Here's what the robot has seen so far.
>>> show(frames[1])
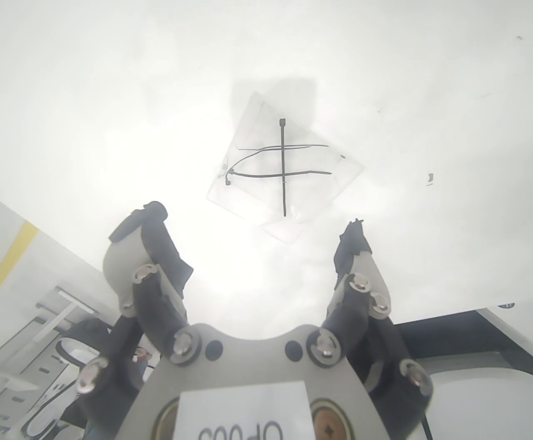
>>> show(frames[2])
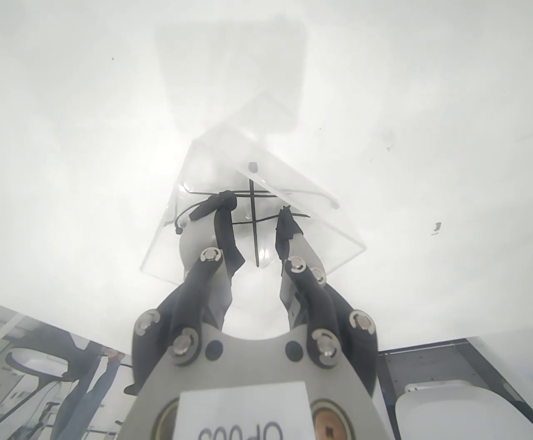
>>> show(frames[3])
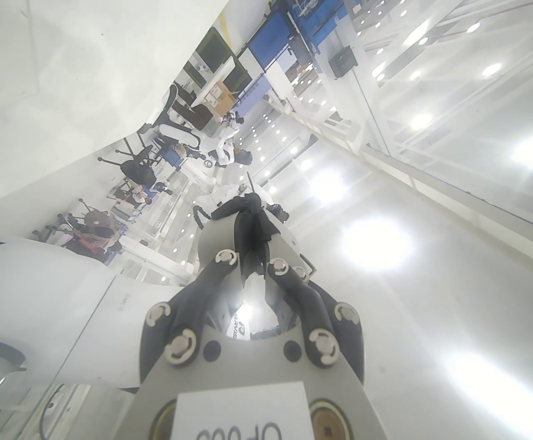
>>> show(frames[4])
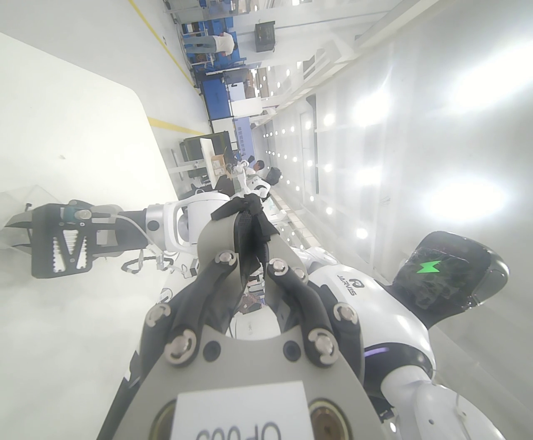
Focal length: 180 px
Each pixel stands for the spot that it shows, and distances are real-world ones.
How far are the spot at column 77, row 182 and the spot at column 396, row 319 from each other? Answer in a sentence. The segment joining the spot at column 77, row 182 and the spot at column 396, row 319 has a length of 73.1 centimeters.
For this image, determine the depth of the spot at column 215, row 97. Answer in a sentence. Measured from the camera, the spot at column 215, row 97 is 539.6 centimeters away.
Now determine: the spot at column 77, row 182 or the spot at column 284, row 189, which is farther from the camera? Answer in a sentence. Between the spot at column 284, row 189 and the spot at column 77, row 182, the one that lies farther from the camera is the spot at column 284, row 189.
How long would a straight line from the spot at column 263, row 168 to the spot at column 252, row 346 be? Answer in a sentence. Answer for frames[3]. A string stretched from the spot at column 263, row 168 to the spot at column 252, row 346 would measure 706.8 centimeters.
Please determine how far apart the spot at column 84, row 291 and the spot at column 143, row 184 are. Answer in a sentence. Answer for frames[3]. In the real scene, the spot at column 84, row 291 and the spot at column 143, row 184 are separated by 362.6 centimeters, point to point.
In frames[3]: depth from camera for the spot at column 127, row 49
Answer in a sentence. The range from the camera to the spot at column 127, row 49 is 29.8 centimeters.
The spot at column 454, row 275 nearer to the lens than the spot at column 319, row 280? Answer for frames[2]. Nope.
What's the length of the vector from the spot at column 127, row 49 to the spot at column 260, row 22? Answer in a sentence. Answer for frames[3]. Going straight from the spot at column 127, row 49 to the spot at column 260, row 22 covers 582.0 centimeters.
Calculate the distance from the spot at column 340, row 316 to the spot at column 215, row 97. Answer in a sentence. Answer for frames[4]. The distance from the spot at column 340, row 316 to the spot at column 215, row 97 is 652.9 centimeters.
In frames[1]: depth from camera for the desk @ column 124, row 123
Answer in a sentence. The estimated depth of the desk @ column 124, row 123 from the camera is 19.1 centimeters.
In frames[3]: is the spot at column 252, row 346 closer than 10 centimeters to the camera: Yep.
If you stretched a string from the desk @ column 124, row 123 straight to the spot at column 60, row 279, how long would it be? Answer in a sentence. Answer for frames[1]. Going straight from the desk @ column 124, row 123 to the spot at column 60, row 279 covers 244.2 centimeters.
